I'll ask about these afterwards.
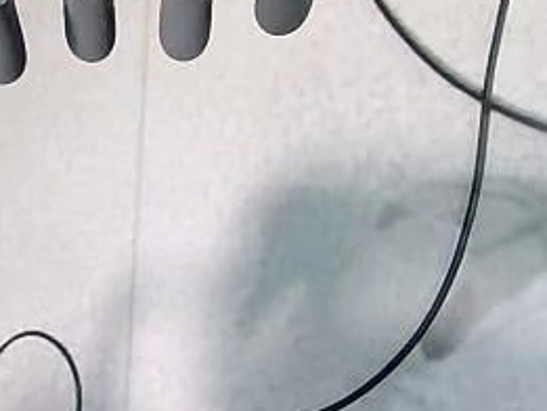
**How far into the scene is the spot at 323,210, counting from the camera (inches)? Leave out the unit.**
21.8

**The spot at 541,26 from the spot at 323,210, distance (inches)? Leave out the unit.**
7.7

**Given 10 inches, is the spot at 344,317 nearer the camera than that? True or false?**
false

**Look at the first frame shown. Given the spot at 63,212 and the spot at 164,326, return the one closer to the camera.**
spot at 164,326

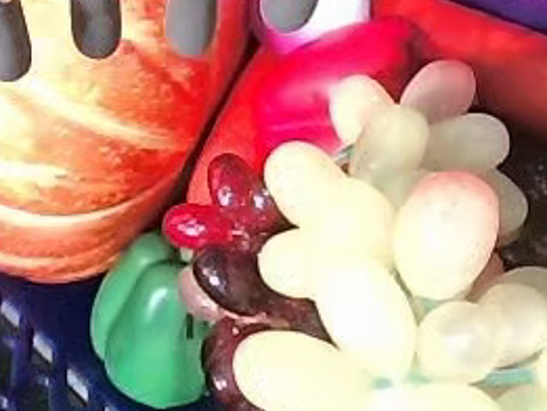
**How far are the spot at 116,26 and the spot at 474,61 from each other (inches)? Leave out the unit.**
6.8

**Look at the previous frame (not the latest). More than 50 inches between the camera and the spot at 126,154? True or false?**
false

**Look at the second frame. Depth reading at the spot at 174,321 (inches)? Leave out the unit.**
12.4

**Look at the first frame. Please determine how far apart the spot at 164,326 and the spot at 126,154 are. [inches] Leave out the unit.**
7.3

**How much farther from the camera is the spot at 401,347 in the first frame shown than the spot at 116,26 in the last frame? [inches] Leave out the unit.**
13.4

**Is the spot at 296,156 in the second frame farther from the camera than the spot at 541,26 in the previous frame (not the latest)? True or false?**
false

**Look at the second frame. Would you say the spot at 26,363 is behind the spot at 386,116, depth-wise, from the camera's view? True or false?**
true

